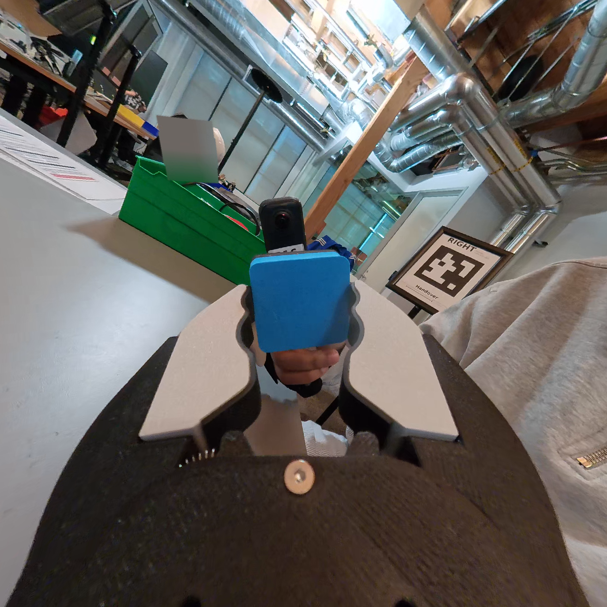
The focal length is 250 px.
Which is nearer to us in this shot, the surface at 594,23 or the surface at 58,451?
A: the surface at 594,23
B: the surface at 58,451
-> B
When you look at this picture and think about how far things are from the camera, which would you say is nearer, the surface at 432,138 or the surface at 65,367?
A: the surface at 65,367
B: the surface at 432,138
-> A
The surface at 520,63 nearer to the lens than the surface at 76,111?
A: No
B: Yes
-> A
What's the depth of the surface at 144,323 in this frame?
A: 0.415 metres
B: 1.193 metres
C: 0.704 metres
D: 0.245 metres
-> D
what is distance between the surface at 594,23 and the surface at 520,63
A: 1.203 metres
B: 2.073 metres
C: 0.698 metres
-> A
